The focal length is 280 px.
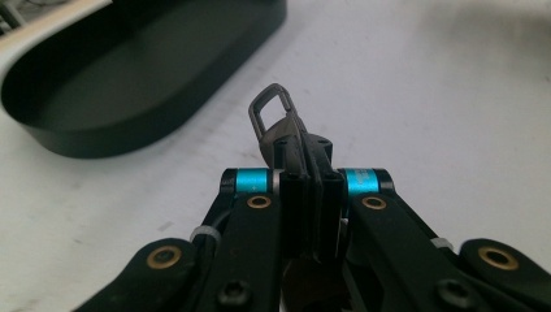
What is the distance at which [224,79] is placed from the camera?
0.240m

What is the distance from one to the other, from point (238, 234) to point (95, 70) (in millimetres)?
271

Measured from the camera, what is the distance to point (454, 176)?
184 mm

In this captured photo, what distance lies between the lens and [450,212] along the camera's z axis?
168 millimetres

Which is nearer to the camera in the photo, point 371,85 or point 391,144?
point 391,144

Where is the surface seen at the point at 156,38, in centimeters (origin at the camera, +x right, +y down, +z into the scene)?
(-12.5, -12.4, 29.4)

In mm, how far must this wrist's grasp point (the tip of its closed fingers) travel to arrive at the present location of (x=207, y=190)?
88

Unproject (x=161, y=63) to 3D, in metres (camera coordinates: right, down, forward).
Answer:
(-0.109, -0.089, 0.268)

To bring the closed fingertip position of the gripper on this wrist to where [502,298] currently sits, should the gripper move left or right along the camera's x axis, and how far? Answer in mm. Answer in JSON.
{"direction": "right", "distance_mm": 31}

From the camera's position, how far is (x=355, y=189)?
0.087 m

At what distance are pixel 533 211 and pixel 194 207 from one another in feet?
0.670

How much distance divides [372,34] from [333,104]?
11.9 cm

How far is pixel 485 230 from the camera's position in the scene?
0.526ft

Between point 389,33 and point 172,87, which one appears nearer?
point 172,87

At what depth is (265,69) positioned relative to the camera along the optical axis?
260mm

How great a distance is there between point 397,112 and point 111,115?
8.98 inches

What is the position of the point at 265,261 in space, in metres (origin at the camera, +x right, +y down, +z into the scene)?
(-0.002, 0.021, 0.055)

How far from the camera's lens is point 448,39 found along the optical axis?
283 millimetres

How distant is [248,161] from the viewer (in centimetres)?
19.5

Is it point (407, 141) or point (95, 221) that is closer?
point (95, 221)

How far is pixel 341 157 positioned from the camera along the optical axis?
0.641ft

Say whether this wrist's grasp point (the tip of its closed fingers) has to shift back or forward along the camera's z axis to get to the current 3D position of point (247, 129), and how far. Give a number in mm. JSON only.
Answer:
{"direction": "forward", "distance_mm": 100}

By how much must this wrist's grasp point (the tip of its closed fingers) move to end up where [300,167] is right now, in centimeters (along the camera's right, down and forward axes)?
(-0.1, -0.4, -1.9)

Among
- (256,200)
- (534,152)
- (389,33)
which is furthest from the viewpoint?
(389,33)

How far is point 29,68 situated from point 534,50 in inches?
17.68

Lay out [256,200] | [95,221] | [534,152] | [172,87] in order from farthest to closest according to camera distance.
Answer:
1. [172,87]
2. [534,152]
3. [95,221]
4. [256,200]

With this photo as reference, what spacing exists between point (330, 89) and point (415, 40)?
11.9 centimetres
